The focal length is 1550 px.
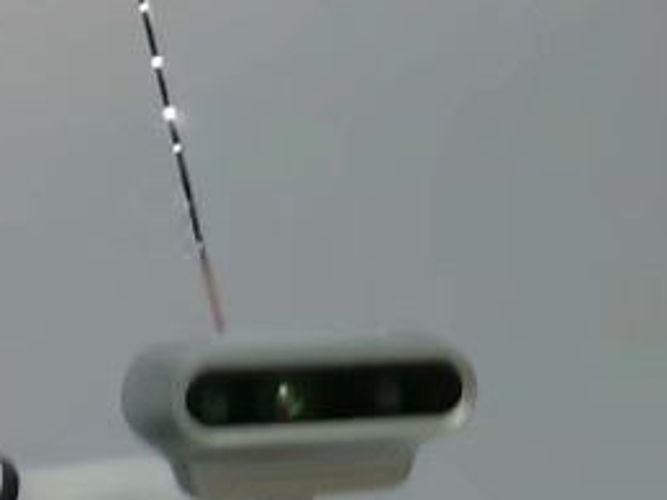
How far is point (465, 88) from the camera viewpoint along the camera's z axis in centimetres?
89.4

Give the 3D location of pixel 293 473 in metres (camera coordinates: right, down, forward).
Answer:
(-0.011, 0.060, 0.420)

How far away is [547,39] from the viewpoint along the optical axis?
904mm

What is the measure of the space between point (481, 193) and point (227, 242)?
5.83 inches

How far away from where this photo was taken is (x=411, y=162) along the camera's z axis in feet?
2.90

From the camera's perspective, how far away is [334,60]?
34.86 inches

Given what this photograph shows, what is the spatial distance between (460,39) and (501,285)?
144 millimetres

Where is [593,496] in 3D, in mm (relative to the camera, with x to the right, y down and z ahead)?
(150, 142, 881)

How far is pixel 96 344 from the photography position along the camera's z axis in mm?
852

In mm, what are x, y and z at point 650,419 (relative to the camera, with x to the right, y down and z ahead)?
(184, 99, 890)

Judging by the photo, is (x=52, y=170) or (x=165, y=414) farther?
(x=52, y=170)

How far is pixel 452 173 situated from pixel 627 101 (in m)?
0.12

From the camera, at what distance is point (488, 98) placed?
895 millimetres

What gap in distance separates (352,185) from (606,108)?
158 mm

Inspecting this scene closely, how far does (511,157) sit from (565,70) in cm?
6.2

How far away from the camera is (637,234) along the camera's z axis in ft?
2.95

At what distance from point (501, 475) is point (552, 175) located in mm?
176

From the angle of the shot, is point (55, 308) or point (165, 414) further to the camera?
point (55, 308)

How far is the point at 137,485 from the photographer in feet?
1.68

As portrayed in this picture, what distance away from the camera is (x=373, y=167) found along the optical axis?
34.73 inches
